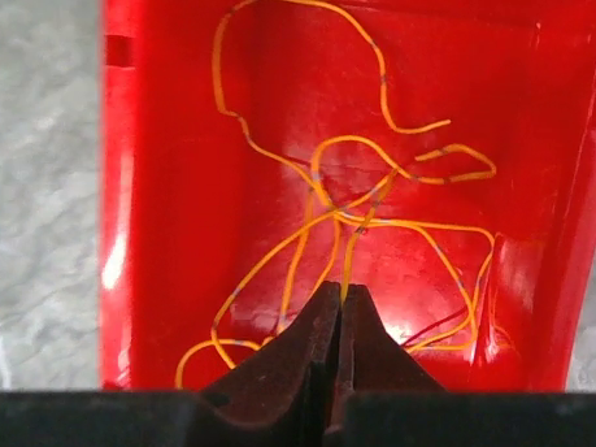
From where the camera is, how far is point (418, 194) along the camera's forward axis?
0.203 metres

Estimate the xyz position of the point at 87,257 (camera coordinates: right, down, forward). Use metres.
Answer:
(-0.085, 0.014, 0.241)

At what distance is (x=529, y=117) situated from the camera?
0.181 m

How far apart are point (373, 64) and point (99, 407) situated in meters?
0.178

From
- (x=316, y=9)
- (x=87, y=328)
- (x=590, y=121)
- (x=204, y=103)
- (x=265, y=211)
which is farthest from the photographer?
(x=87, y=328)

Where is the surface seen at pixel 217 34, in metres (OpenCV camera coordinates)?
(-0.023, -0.056, 0.171)

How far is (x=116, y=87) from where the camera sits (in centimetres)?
13.7

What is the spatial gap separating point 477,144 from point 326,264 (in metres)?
0.072

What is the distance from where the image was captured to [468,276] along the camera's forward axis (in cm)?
20.6

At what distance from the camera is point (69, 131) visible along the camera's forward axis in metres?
0.229

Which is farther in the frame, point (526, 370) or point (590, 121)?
point (526, 370)

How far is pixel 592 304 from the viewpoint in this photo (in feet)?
0.660

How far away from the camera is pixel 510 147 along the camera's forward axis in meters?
0.192

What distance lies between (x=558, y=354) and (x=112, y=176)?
0.384 ft

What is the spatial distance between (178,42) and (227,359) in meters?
0.125

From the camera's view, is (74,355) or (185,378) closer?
(185,378)

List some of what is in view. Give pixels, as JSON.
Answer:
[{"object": "thin yellow cable", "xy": [348, 260]}]

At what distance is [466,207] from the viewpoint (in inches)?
7.90
